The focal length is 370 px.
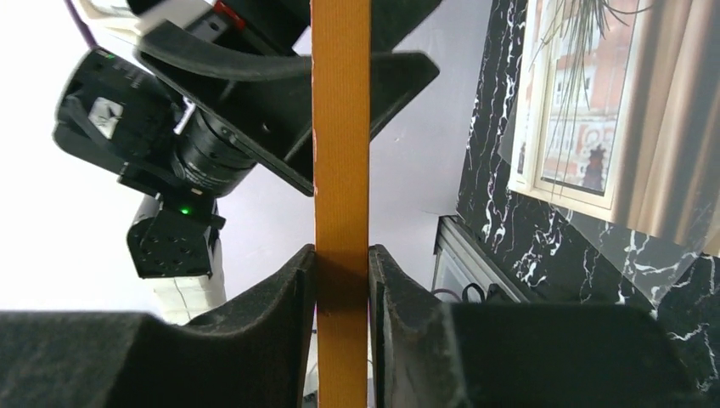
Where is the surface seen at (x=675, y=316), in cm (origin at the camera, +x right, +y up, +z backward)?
(28.3, -9.8, -32.7)

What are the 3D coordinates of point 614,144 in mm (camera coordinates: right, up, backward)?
(260, 64, -374)

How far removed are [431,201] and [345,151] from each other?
0.66 m

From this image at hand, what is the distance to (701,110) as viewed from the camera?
29.6 cm

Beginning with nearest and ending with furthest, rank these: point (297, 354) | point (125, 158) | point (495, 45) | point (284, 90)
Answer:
point (297, 354)
point (284, 90)
point (125, 158)
point (495, 45)

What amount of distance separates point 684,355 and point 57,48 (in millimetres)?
855

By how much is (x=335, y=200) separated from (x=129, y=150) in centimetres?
18.7

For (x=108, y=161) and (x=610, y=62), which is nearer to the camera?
(x=108, y=161)

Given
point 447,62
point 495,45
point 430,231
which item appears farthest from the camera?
point 430,231

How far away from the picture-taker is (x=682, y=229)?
0.31 metres

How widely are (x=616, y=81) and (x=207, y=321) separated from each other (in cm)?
44.1

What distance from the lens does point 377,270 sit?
0.11 m

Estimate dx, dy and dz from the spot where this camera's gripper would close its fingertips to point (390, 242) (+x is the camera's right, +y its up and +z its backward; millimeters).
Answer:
(71, -58, -645)

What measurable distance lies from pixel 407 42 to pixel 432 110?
0.426 ft

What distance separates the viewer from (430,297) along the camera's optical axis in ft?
0.29

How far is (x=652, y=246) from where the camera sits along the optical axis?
0.34 meters

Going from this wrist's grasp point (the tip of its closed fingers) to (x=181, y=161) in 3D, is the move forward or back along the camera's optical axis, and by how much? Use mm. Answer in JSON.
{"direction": "forward", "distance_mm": 110}

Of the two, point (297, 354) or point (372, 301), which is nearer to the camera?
point (297, 354)

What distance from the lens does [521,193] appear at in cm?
53.1

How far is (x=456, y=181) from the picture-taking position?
0.74m

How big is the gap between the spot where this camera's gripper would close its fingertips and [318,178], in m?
0.04

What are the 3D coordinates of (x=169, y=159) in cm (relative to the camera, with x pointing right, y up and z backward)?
(-13.9, 3.5, -26.5)

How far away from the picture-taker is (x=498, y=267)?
0.60 metres

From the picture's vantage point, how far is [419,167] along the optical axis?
731 millimetres

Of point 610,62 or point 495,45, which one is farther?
point 495,45

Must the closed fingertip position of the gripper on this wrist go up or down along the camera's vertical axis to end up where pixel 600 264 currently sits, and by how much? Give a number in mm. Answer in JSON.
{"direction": "down", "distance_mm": 45}

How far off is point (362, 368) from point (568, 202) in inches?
15.70
